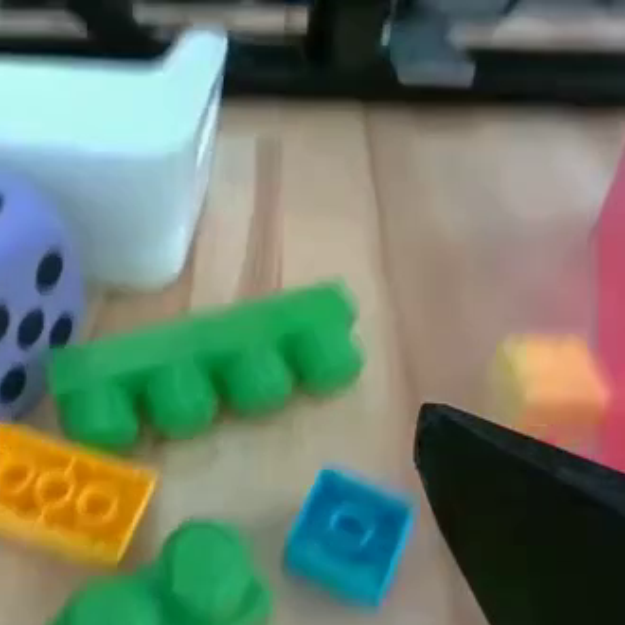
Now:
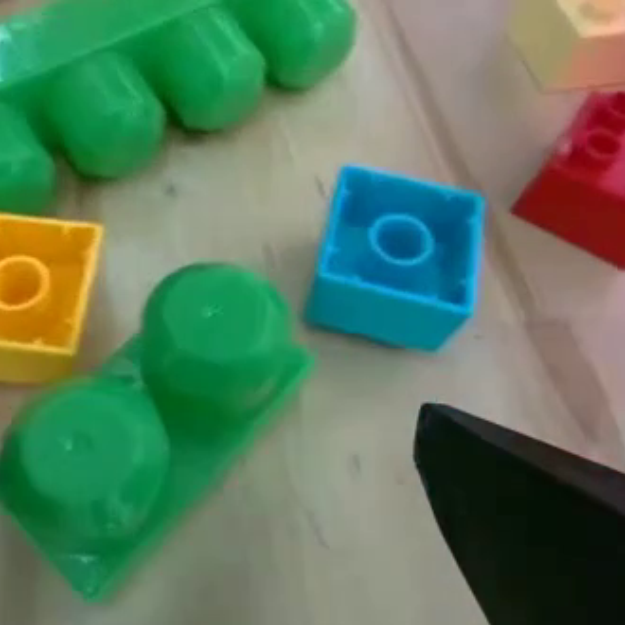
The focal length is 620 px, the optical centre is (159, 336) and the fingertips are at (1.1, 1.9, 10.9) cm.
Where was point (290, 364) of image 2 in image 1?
[250, 600]
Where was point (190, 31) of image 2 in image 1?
[246, 357]
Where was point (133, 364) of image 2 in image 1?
[152, 576]
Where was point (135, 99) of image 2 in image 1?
[199, 395]
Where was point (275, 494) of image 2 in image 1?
out of view
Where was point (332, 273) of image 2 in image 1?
[300, 539]
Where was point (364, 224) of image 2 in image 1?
[328, 511]
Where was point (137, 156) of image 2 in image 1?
[193, 429]
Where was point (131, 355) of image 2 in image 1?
[152, 570]
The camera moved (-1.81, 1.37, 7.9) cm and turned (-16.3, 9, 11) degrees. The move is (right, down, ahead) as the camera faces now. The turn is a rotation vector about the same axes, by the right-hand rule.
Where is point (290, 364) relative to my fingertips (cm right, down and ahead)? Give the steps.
In image 1: (250, 600)
Lens distortion: small
Corrected for the turn = (250, 600) rotated by (16.3, -9, -11) degrees = (177, 397)
Shift in x = 177 − 290 = -113 px
Pixels from centre = 177 − 159 = 18 px
Depth = (focal length × move right − pixels from centre × move ahead) / shift = (620 × (-1.81) − 18 × 7.9) / (-113) = (-1122.2 − 142.2) / (-113) = -1264.4 / (-113) = 11.2 cm
Right of the camera = (x − centre x) × depth / focal length = (290 − 159) × 11.2 / 620 = 2.4 cm
Down from the camera = (y − centre y) × depth / focal length = (364 − 336) × 11.2 / 620 = 0.5 cm
Offset = (right, down, depth) − fingertips = (2.4, 0.5, 11.2) − (1.1, 1.9, 10.9) = (1.3, -1.4, 0.3) cm
If I closed now, would that point be between the fingertips? maybe
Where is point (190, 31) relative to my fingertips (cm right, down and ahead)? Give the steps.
In image 1: (246, 357)
Lens distortion: small
Corrected for the turn = (246, 357) rotated by (16.3, -9, -11) degrees = (134, 171)
Shift in y = 171 − 31 = 140 px
Pixels from centre = 171 − 336 = -165 px
Depth = (focal length × move down − pixels from centre × move ahead) / shift = (620 × 1.37 − (-165) × 7.9) / 140 = (849.4 − (-1303.5)) / 140 = 2152.9 / 140 = 15.4 cm
Right of the camera = (x − centre x) × depth / focal length = (190 − 159) × 15.4 / 620 = 0.8 cm
Down from the camera = (y − centre y) × depth / focal length = (31 − 336) × 15.4 / 620 = -7.6 cm
Offset = (right, down, depth) − fingertips = (0.8, -7.6, 15.4) − (1.1, 1.9, 10.9) = (-0.3, -9.5, 4.5) cm
If I closed now, would that point be between the fingertips? no
